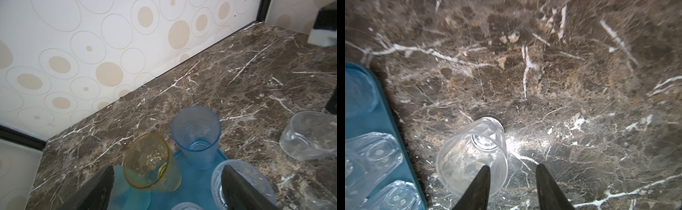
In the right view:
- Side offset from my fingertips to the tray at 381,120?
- Left: 20.6 centimeters
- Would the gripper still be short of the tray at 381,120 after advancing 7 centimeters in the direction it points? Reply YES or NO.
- YES
